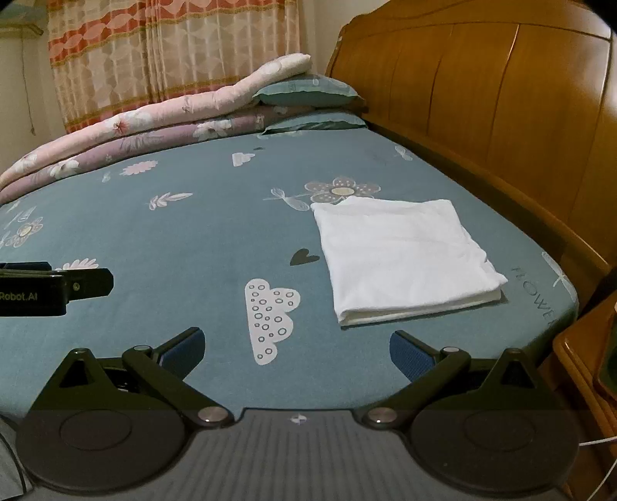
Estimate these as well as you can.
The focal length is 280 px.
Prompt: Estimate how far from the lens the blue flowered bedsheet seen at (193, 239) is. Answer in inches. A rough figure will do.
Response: about 19 in

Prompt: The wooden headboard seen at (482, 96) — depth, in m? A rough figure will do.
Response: about 0.48 m

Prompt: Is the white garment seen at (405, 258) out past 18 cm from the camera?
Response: yes

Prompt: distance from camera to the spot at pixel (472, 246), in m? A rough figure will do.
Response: about 0.35 m

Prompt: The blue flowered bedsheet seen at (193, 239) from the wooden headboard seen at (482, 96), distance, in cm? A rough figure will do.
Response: about 70 cm

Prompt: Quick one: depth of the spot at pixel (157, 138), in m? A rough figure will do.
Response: about 1.01 m

